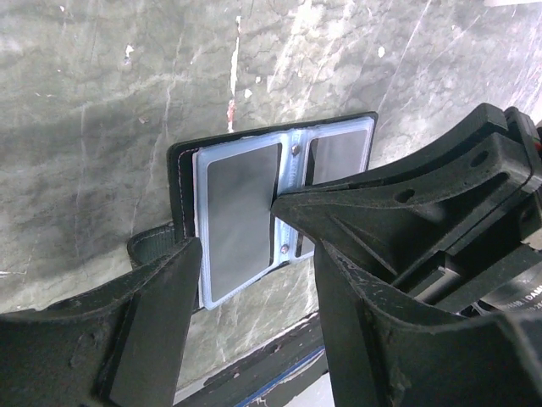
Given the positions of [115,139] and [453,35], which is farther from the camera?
[453,35]

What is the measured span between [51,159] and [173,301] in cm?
6.8

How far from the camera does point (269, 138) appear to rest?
17.7 centimetres

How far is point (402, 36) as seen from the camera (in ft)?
0.75

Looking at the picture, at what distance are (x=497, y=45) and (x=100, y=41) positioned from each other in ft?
1.27

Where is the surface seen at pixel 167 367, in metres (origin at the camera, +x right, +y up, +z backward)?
(-0.034, -0.054, -0.110)

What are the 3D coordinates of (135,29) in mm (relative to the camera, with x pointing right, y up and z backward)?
(-50, 65, -121)

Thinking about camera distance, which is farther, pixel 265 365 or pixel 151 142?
pixel 265 365

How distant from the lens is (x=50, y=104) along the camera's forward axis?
0.372 ft

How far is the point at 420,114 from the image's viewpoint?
289mm

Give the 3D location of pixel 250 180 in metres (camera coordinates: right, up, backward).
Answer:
(-0.011, 0.014, -0.177)

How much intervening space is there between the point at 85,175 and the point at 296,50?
119 mm

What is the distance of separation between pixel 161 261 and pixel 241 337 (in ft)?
0.52

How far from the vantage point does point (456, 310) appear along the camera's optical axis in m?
0.15

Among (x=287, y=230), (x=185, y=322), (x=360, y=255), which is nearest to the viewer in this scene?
(x=185, y=322)

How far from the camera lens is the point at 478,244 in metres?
0.14

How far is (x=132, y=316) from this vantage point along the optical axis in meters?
0.08

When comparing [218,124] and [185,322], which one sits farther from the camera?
[218,124]

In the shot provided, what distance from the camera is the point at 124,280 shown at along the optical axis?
0.310ft

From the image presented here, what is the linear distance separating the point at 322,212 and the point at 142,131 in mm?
98

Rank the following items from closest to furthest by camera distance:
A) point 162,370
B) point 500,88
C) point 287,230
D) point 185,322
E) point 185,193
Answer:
point 162,370
point 185,322
point 185,193
point 287,230
point 500,88

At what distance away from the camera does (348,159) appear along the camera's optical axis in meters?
0.22

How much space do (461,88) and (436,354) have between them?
34.8 centimetres
